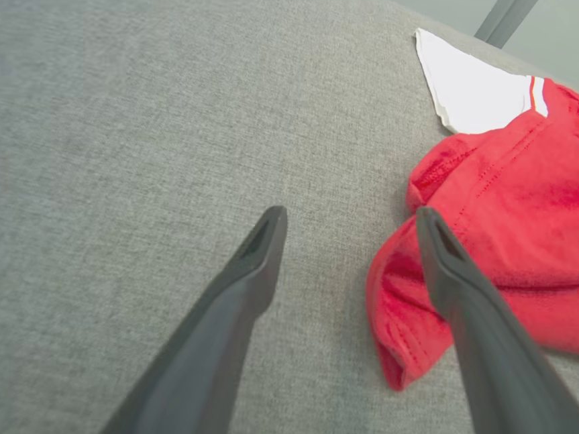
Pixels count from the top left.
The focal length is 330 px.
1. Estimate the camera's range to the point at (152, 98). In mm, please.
162 millimetres.
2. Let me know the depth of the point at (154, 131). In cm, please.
15.2 centimetres.
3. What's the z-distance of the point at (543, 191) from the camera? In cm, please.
15.5 centimetres.
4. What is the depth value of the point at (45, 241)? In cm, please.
12.3 centimetres.
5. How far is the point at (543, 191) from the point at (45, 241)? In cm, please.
22.1 centimetres.
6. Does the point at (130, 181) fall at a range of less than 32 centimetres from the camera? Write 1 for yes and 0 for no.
1
